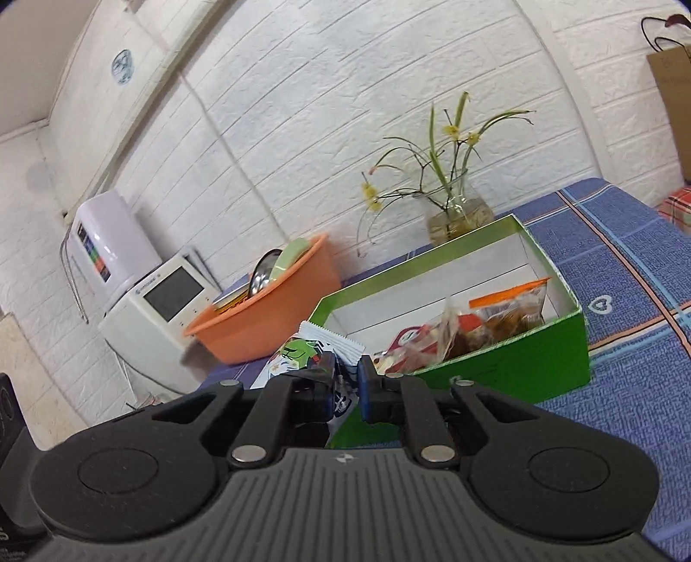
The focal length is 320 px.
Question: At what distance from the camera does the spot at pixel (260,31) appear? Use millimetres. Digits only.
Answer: 494

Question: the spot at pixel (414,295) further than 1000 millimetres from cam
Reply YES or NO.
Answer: NO

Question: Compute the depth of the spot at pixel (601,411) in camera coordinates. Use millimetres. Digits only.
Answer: 149

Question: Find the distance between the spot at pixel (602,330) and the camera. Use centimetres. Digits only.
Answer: 20.1

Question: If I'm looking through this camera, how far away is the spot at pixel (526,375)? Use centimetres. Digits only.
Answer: 18.1

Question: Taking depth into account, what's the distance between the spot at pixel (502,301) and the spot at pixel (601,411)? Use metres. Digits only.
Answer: 0.110

